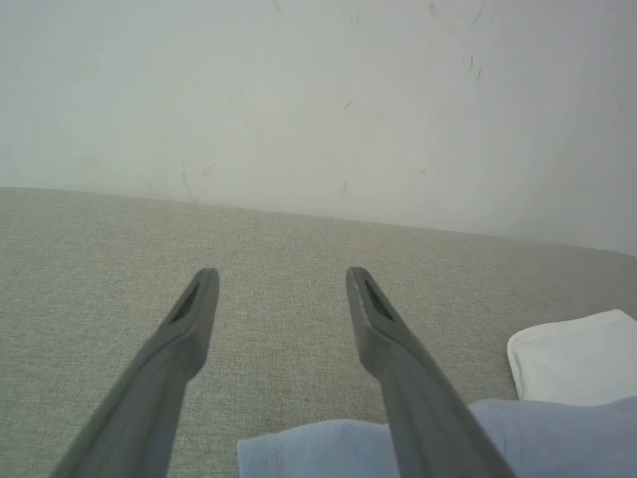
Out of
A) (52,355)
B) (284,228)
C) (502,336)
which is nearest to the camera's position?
(52,355)

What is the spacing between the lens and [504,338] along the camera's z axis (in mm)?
278

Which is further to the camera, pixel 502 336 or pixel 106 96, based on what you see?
pixel 106 96

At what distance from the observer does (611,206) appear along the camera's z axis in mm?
656

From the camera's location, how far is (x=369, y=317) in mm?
84

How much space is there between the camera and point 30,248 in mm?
268

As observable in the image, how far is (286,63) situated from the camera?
44.9cm

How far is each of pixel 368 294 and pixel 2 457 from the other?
0.634 ft

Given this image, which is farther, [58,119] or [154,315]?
[58,119]

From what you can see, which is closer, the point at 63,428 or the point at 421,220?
the point at 63,428

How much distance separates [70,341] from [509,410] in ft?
0.86

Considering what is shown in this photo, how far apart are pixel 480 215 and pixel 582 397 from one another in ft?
1.47

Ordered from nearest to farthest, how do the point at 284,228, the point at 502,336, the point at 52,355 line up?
the point at 52,355, the point at 502,336, the point at 284,228

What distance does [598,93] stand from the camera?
1.713 feet

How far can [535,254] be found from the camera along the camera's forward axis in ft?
1.48

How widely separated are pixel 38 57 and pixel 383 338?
0.58m

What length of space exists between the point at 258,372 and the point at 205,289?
0.13 metres

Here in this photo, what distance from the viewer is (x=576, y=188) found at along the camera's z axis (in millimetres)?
623

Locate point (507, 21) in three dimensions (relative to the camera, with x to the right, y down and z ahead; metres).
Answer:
(0.259, -0.298, 0.450)

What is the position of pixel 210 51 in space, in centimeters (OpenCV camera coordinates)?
(-14.7, -25.5, 42.9)

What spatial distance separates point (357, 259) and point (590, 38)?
1.603 ft

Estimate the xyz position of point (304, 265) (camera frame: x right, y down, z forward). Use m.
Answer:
(-0.014, 0.026, 0.313)

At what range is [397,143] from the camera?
53.4 centimetres
